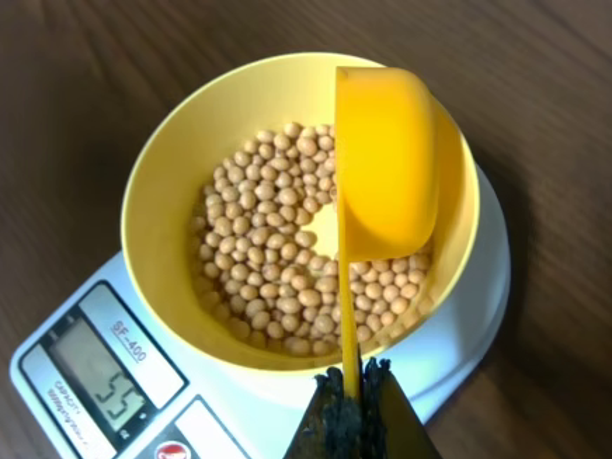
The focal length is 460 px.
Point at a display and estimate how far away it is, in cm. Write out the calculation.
Pixel: (84, 357)
Endpoints: (81, 388), (114, 361)
Size in pixels = √((114 - 81)² + (388 - 361)²) = 43 px
Actual size ≈ 1.8 cm
Depth = focal length × actual size / size in pixels = 460 × 1.8 / 43 = 19.3 cm
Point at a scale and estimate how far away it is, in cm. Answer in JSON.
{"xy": [169, 428], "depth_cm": 18.7}
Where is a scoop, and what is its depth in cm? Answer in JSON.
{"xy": [386, 198], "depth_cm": 12.8}
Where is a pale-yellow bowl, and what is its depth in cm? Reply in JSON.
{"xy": [278, 91], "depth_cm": 17.8}
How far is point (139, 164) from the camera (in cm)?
15.9
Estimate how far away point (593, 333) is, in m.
0.208
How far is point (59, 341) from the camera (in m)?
0.205
